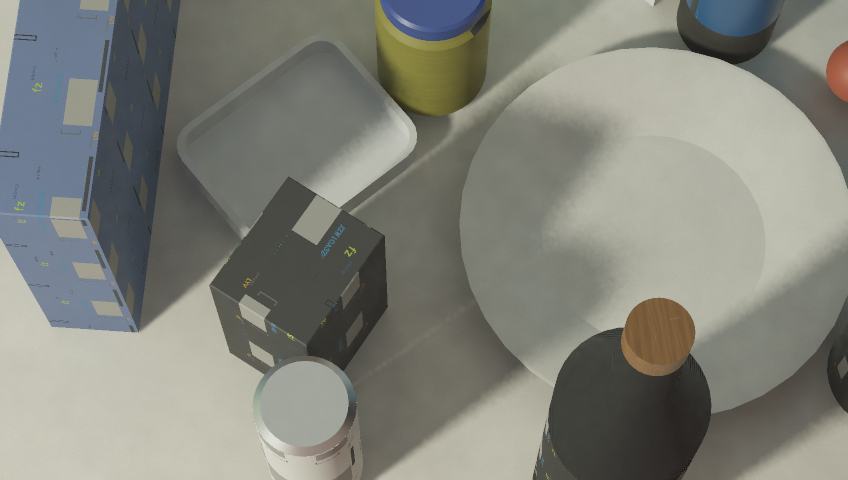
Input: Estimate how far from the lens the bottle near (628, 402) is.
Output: 0.894 m.
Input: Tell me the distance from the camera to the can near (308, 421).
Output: 0.997 m.
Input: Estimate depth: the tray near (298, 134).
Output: 1.193 m.
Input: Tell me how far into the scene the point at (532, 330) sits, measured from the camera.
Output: 1.138 m.
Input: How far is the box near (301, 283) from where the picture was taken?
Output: 1.033 m.
